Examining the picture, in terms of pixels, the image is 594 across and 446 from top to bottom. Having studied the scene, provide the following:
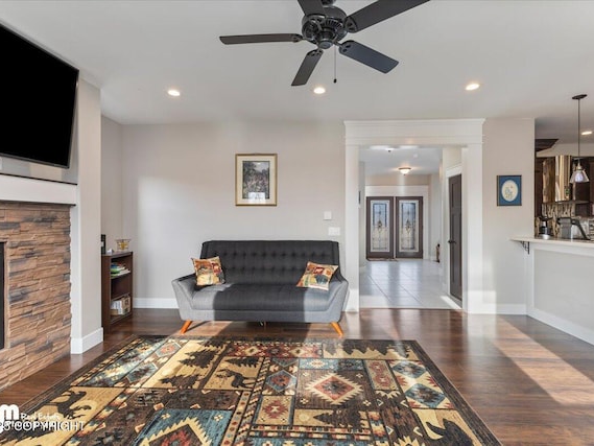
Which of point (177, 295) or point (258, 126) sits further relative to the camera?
point (258, 126)

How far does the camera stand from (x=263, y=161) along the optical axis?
173 inches

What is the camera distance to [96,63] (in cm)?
287

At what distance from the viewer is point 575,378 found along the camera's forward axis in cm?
242

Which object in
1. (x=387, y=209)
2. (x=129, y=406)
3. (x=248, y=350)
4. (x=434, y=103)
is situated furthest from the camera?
(x=387, y=209)

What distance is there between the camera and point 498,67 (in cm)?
282

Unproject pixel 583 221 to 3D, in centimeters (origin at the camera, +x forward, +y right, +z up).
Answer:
(554, 517, 2)

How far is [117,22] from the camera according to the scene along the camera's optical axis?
2.29 m

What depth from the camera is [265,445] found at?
5.69ft

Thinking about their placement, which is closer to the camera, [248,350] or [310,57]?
[310,57]

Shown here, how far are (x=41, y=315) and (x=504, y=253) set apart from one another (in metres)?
5.21

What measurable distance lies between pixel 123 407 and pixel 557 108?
17.5 ft

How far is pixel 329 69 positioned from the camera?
2895mm

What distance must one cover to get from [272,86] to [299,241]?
6.23 feet

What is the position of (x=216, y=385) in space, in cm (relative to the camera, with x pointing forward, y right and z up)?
(235, -59, -121)

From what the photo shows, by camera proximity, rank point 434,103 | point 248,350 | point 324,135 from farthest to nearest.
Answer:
point 324,135
point 434,103
point 248,350

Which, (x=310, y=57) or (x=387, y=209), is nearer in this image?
(x=310, y=57)

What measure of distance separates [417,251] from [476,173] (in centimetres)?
672

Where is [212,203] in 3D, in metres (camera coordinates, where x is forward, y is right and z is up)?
(4.45, -1.18, 0.28)

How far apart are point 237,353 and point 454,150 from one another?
14.5ft

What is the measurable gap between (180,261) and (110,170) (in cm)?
154

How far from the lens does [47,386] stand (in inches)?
95.1

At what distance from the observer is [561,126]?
4.51 meters
